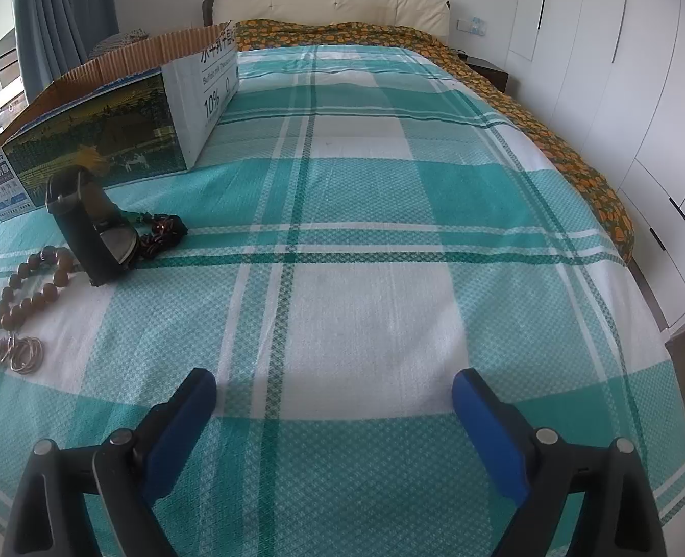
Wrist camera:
Question: which one is more distant pixel [322, 41] or pixel [318, 304]
Answer: pixel [322, 41]

Question: What is the depth value of pixel [382, 236]? Roughly is fine.
Answer: about 162 millimetres

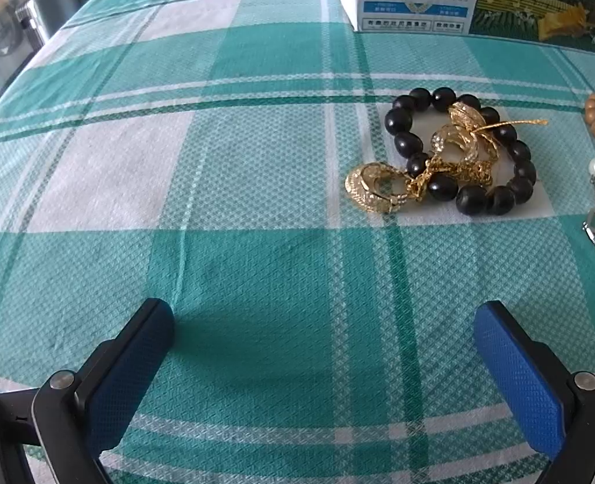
Question: which one is more distant pixel [310, 459] or pixel [36, 264]
Answer: pixel [36, 264]

Question: What is the depth value of pixel [412, 256]? Roughly is fine.
Answer: about 122 millimetres

